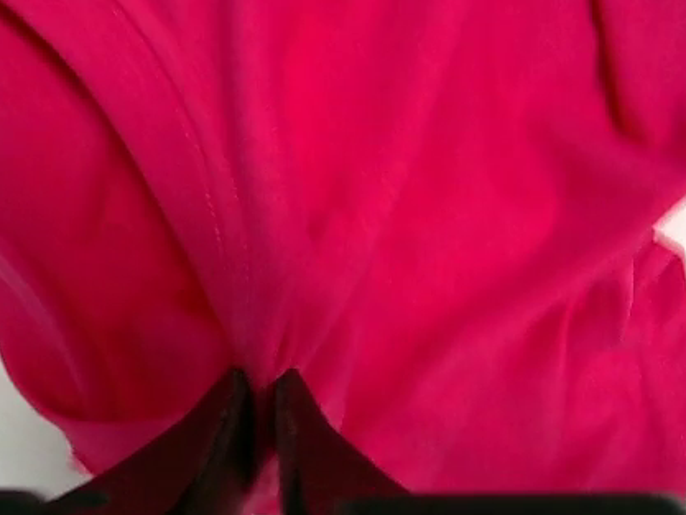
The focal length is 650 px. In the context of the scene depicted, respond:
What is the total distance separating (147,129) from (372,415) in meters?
0.109

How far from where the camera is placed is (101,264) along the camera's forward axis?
183 millimetres

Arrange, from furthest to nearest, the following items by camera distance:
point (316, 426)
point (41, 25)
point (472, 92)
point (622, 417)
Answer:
point (622, 417)
point (472, 92)
point (41, 25)
point (316, 426)

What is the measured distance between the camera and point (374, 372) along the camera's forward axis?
202 millimetres

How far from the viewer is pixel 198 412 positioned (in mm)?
110

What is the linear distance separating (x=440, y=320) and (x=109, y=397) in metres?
0.103

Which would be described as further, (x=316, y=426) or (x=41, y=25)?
(x=41, y=25)

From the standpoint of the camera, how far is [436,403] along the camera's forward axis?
20.5cm

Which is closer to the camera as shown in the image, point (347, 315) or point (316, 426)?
point (316, 426)

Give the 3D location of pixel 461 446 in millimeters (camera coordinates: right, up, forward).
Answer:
(39, -63, 212)

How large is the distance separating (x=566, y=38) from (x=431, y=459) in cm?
13.7

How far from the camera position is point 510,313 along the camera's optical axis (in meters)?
0.204

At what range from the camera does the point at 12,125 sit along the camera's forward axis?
0.176 metres

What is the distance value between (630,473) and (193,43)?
202 mm

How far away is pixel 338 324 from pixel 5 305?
0.098 meters

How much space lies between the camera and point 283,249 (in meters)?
0.185

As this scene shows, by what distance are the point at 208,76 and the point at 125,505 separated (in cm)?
13.8

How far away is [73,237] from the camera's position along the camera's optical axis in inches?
7.12

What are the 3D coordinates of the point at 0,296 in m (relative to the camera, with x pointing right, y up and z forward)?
(-0.100, -0.011, 0.180)

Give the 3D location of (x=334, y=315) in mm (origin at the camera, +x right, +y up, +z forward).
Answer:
(-3, -17, 192)

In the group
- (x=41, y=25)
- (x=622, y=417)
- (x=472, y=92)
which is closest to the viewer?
(x=41, y=25)

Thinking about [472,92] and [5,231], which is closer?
[5,231]

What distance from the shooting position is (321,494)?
0.250 feet
